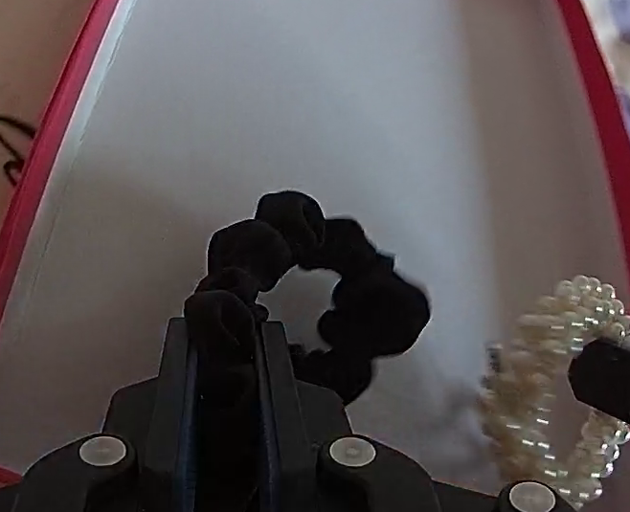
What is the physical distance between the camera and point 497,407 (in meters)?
0.14

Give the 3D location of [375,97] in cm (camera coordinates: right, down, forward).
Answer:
(2.4, -5.9, 21.7)

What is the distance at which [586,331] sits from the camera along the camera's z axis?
14.7 cm

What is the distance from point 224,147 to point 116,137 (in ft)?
0.11

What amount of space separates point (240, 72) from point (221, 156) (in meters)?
0.04

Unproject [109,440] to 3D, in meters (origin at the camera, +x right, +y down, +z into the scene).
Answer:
(-0.029, 0.028, 0.081)

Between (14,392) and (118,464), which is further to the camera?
(14,392)

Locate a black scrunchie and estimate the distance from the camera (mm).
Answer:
[347,287], 154 mm

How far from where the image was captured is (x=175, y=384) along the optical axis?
97 millimetres

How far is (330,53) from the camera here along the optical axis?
219mm

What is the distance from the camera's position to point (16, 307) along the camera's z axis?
130 millimetres

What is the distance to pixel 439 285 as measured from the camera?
192mm

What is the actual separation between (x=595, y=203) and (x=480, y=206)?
0.06 metres

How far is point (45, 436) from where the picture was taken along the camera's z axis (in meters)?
0.12

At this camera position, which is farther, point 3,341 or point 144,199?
point 144,199

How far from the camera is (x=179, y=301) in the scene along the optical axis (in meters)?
0.15

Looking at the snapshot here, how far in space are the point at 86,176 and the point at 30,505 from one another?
112mm

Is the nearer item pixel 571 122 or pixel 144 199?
pixel 144 199
